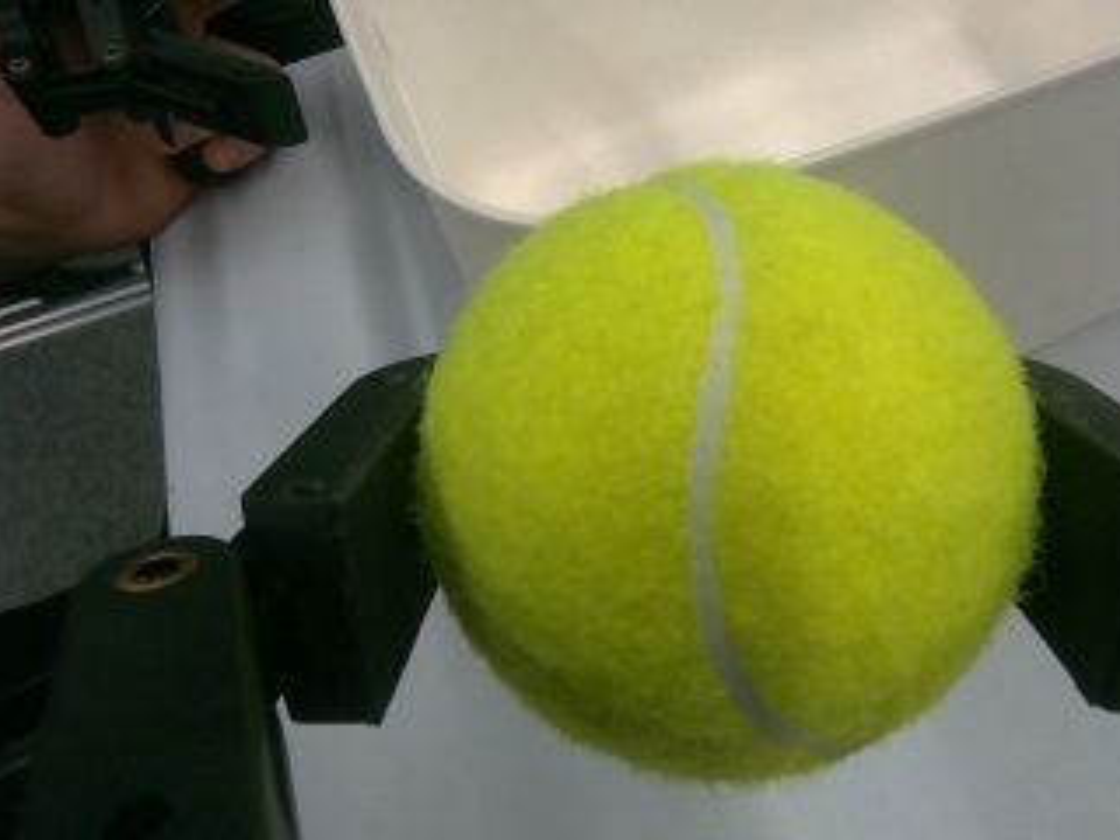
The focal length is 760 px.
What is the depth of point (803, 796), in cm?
20.9
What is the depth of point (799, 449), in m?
0.066
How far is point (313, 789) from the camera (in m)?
0.220
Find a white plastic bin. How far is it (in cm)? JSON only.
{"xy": [1072, 131], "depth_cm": 13.8}
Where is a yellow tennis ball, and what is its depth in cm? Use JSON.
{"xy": [729, 467], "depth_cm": 6.5}
